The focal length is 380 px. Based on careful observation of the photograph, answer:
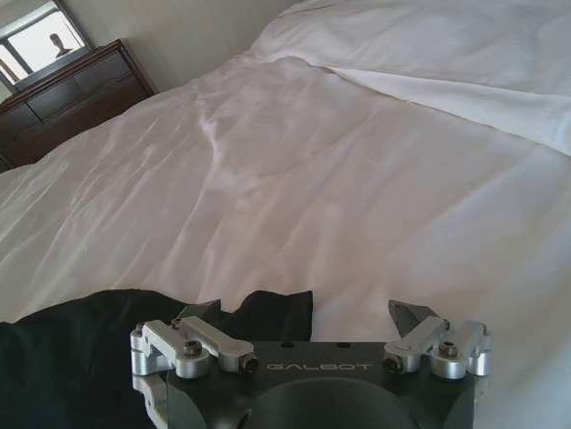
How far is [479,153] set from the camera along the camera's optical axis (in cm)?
27.0

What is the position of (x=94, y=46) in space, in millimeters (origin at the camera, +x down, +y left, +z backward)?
(-1241, 1412, -2813)

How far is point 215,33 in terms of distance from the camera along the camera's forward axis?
119.34 inches

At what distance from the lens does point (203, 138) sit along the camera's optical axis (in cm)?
65.6

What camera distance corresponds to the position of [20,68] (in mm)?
2730

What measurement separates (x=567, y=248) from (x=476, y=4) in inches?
12.24

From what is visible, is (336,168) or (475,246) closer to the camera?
(475,246)

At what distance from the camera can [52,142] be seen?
8.512ft

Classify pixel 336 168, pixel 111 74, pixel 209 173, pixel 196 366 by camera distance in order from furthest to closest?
pixel 111 74, pixel 209 173, pixel 336 168, pixel 196 366

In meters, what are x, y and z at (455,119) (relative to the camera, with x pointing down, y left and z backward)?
(-0.081, -0.145, -0.324)

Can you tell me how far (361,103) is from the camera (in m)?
0.452

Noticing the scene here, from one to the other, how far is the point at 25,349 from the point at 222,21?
10.321 ft

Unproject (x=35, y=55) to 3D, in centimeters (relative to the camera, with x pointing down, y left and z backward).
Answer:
(-114.1, 178.9, -272.8)

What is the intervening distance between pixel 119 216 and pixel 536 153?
465 mm

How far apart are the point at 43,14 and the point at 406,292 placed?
10.923 ft

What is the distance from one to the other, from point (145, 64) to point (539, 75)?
3.184 metres

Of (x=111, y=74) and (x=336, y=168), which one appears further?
(x=111, y=74)

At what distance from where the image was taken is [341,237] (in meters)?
0.268

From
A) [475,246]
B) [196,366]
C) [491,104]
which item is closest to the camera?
[196,366]

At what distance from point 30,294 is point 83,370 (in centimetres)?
21.6

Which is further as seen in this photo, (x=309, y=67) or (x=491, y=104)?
(x=309, y=67)

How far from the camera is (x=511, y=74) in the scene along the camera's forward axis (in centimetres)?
27.8

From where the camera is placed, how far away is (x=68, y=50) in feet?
9.098
